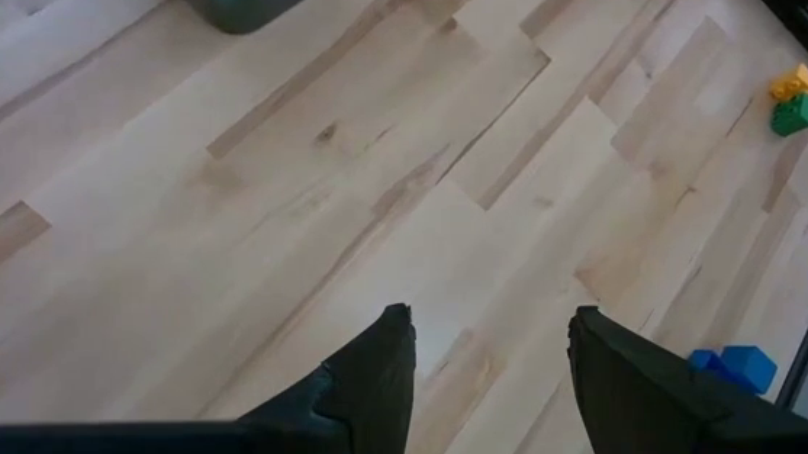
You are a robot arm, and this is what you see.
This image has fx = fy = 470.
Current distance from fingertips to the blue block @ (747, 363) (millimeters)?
~377 millimeters.
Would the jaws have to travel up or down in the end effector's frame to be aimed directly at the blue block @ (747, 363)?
Down.
